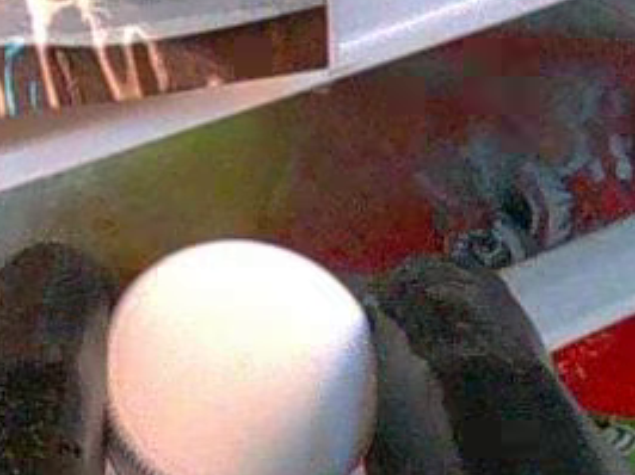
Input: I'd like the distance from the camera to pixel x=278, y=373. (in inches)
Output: Around 3.5 in.
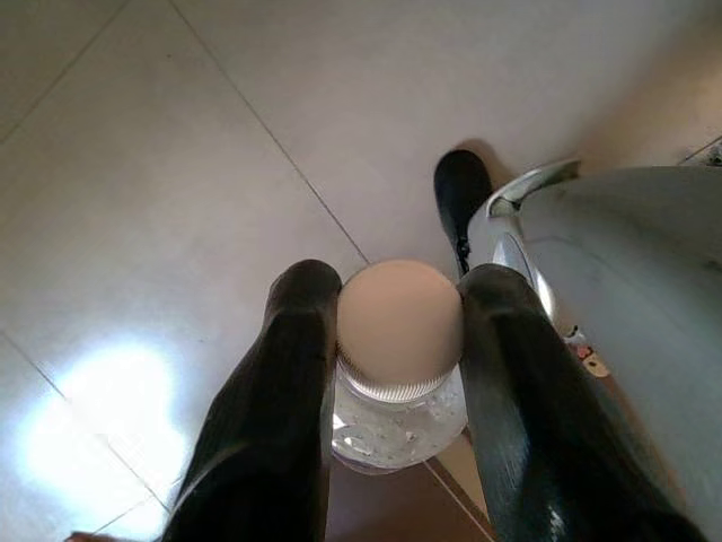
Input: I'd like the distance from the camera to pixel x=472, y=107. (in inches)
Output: Around 23.1 in.
